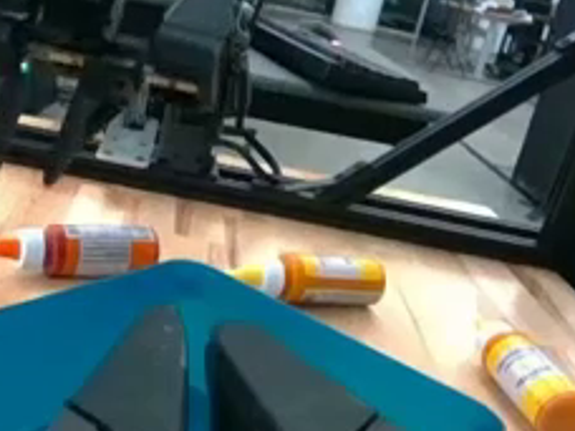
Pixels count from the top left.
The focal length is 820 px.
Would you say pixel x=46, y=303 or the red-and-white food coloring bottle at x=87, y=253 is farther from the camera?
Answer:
The red-and-white food coloring bottle at x=87, y=253
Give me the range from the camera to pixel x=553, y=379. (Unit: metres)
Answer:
Roughly 0.569 m
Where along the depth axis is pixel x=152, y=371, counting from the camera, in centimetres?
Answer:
Roughly 8.5 cm
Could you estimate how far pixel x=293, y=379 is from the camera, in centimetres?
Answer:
Roughly 8.8 cm
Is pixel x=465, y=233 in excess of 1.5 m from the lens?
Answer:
No
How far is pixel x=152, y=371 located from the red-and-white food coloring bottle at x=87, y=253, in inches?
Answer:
Roughly 20.4 in
